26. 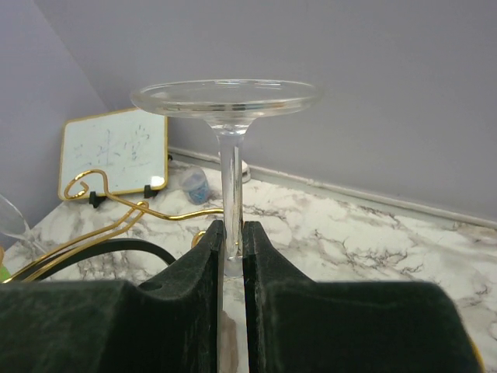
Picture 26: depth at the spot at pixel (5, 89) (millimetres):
679
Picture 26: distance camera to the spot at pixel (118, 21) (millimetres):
607
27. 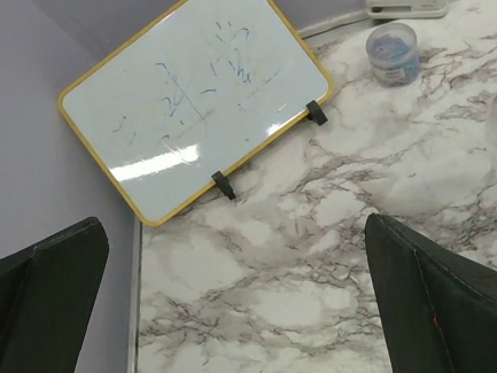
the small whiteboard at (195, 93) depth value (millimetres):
566
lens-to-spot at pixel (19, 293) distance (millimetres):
95
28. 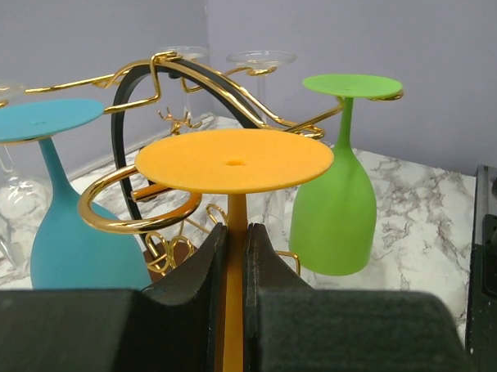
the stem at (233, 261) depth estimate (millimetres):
129
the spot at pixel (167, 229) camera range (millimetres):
525
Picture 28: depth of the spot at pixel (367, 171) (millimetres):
692
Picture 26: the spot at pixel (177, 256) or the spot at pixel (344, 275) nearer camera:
spot at pixel (344, 275)
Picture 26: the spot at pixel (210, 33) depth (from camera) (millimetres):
510
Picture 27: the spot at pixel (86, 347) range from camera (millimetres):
527
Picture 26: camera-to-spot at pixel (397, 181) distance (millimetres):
524
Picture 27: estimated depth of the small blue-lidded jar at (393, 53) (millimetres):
519
